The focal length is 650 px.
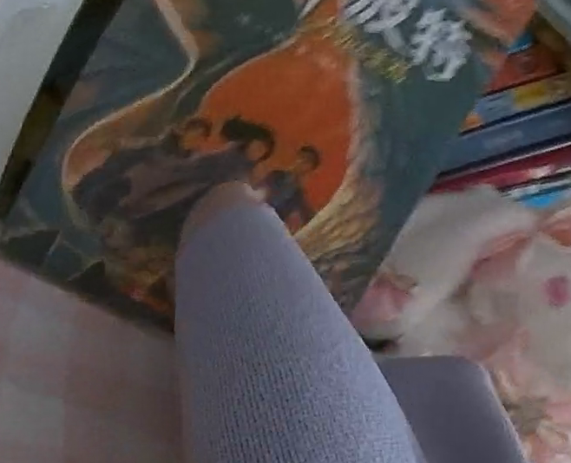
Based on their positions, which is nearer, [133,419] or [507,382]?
[133,419]

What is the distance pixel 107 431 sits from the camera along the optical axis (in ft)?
0.739

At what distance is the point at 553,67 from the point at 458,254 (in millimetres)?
179

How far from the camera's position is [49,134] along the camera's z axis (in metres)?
0.278

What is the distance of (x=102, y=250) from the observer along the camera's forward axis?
0.938ft

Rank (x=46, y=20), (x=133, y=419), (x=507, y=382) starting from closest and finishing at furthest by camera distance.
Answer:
(x=133, y=419)
(x=46, y=20)
(x=507, y=382)

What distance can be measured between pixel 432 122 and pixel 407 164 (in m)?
0.023

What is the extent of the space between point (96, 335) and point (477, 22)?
0.740 feet

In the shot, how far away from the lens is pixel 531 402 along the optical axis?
0.329 meters

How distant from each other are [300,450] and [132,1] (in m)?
0.218

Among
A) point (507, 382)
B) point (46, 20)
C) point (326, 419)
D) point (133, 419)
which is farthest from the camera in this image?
point (507, 382)

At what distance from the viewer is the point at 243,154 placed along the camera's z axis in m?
0.287

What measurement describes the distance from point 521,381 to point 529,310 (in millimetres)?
40

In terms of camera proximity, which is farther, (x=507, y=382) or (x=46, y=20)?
(x=507, y=382)

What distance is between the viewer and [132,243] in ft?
0.941

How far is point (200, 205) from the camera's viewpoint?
264 mm

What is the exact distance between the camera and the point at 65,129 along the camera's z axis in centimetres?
27.8

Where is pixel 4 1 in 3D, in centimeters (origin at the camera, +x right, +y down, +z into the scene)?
(-12.7, -11.1, 26.6)

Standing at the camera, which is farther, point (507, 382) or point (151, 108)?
point (507, 382)

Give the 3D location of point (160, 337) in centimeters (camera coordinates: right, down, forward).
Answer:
(-5.8, 4.8, 29.5)

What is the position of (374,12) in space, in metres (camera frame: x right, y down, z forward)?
(0.038, -0.102, 0.285)

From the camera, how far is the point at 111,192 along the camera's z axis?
284mm
